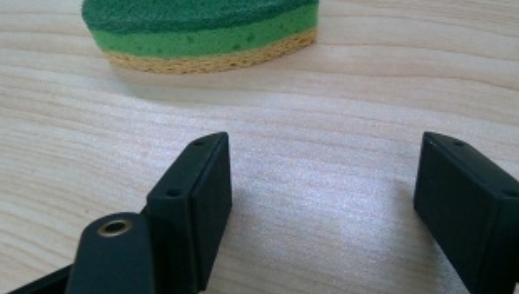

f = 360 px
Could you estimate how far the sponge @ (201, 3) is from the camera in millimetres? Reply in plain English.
It's roughly 119 mm from the lens.
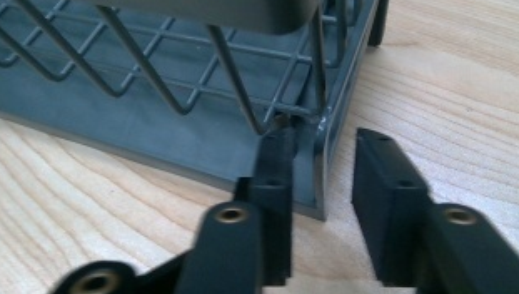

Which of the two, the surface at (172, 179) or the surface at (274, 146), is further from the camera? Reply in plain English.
the surface at (172, 179)
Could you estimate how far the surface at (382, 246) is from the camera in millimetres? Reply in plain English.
76 mm, roughly.
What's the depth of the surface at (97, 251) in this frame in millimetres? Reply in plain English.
Somewhere near 154 mm.
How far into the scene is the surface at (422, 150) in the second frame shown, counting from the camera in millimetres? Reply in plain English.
It's roughly 144 mm from the lens.
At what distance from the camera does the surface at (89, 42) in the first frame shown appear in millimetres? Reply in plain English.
Maybe 150 mm.
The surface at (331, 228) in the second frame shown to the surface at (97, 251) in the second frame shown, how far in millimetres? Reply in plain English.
About 95 mm.
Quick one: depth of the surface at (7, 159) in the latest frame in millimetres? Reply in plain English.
Depth: 187 mm.
